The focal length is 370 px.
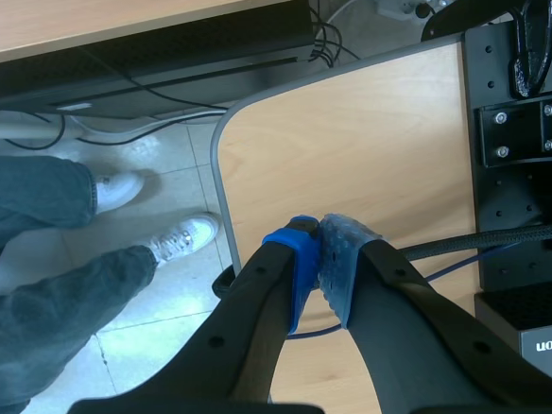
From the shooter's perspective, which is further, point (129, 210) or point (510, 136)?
point (129, 210)

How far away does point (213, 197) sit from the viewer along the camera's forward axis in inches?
42.50

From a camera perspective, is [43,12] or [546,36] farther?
[43,12]

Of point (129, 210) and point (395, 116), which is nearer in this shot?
point (395, 116)

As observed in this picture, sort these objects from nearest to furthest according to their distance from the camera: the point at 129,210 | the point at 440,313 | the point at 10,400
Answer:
the point at 440,313
the point at 10,400
the point at 129,210

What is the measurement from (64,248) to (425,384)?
1229 mm

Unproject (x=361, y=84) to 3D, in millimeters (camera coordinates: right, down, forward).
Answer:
(77, -110, 334)

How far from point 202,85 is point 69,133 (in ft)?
1.87

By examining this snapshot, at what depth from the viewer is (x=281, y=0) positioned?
352 mm

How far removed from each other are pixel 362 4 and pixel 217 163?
0.88 meters

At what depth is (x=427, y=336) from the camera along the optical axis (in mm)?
70

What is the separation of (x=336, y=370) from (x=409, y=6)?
0.98 m

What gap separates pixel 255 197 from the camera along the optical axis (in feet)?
1.16

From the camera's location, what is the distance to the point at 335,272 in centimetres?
11.7

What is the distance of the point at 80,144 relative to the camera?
105.4cm

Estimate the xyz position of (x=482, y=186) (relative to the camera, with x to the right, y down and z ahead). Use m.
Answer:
(0.194, -0.019, 0.342)

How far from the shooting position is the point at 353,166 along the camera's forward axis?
1.139 feet

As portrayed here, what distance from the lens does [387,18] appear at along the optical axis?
3.333ft

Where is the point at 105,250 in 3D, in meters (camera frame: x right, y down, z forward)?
(-0.506, 0.131, 1.107)

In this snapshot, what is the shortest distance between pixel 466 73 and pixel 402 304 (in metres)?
0.32

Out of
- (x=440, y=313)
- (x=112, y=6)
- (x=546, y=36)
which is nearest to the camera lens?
(x=440, y=313)

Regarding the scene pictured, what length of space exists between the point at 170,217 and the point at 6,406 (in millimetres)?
568

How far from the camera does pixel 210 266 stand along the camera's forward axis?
3.629 ft
